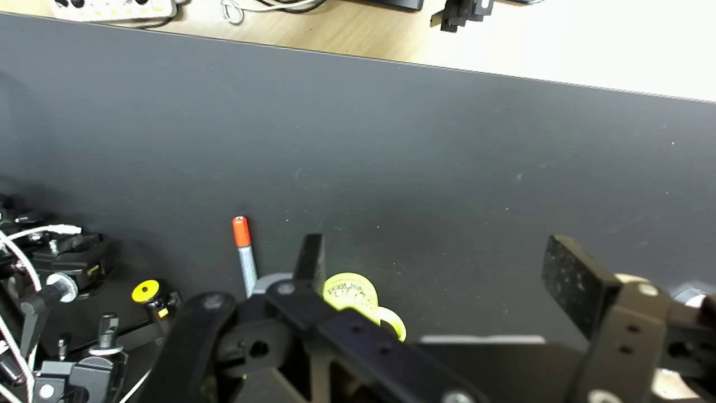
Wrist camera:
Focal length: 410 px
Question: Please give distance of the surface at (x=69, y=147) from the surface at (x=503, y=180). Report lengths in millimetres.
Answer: Close to 545 mm.

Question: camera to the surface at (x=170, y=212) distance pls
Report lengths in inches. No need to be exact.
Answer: Maybe 21 in.

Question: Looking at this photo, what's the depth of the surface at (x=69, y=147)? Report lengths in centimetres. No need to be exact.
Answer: It's about 51 cm away.

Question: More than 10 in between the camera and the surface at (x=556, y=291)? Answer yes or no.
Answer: No

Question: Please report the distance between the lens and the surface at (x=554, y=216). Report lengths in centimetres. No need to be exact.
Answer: The camera is 55 cm from the surface at (x=554, y=216).

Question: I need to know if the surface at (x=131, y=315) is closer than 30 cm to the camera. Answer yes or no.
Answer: No

